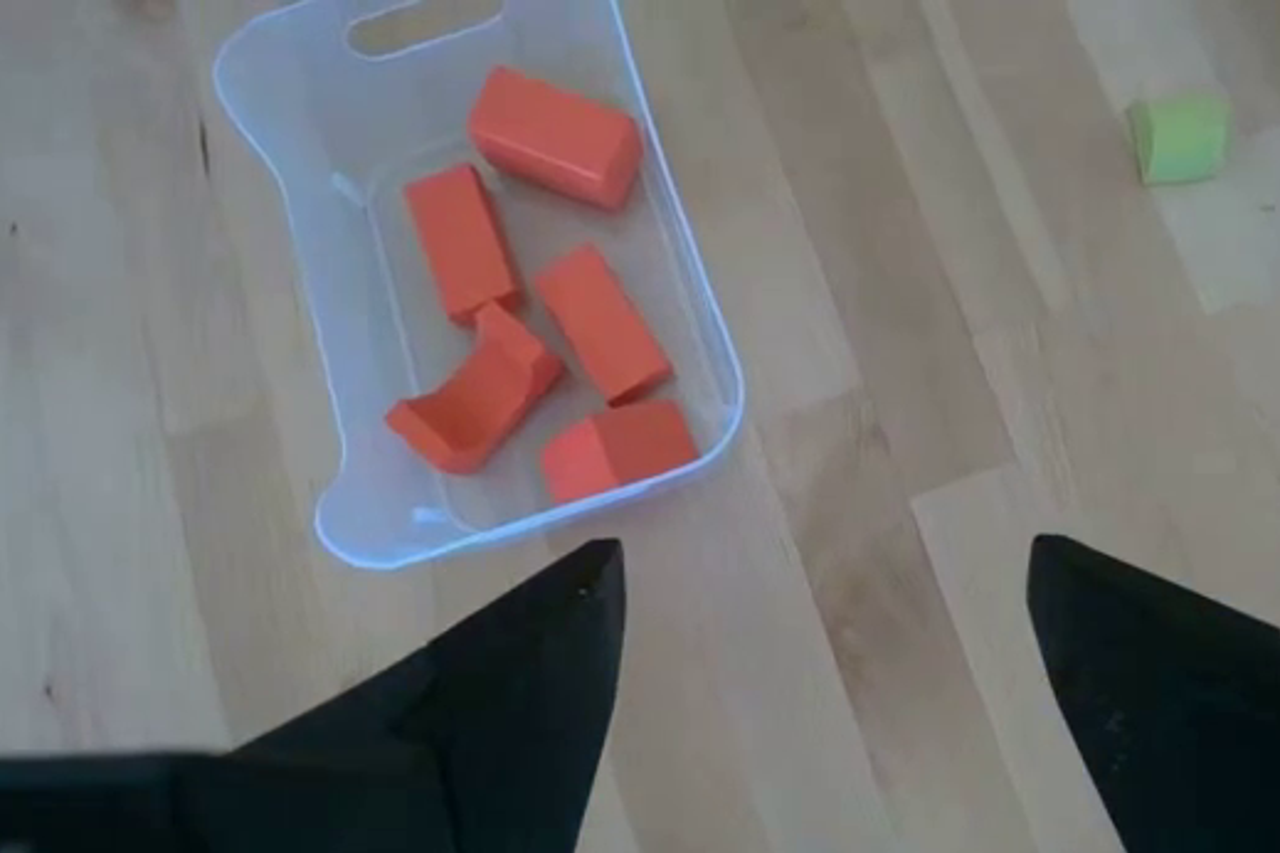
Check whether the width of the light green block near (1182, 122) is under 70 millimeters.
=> yes
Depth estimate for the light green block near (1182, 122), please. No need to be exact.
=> ~324 millimeters
